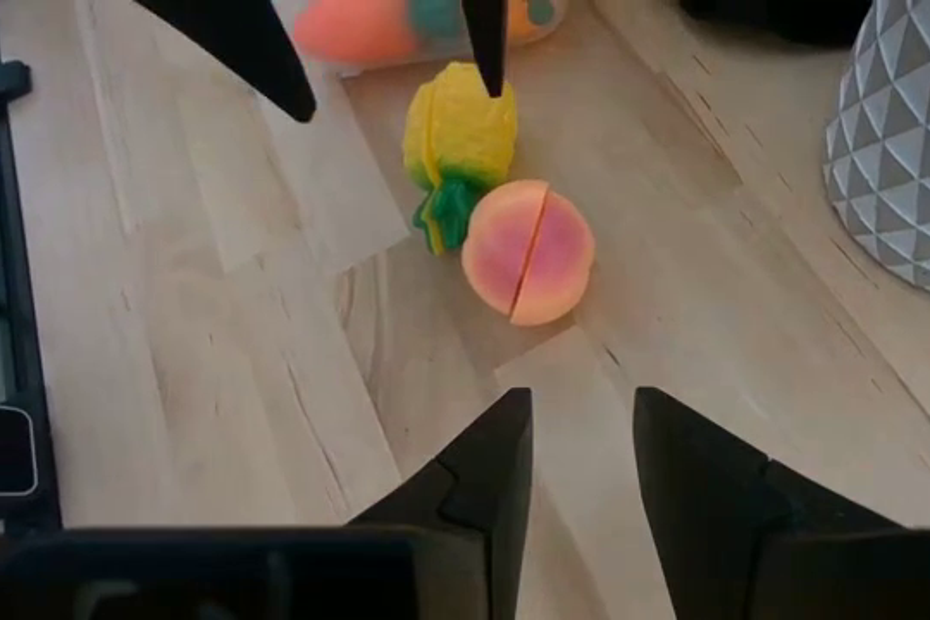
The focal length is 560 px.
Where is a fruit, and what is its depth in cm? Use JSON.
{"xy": [529, 250], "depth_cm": 19.9}
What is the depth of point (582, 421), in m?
0.219
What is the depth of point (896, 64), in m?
0.163
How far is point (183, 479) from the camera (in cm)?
23.9
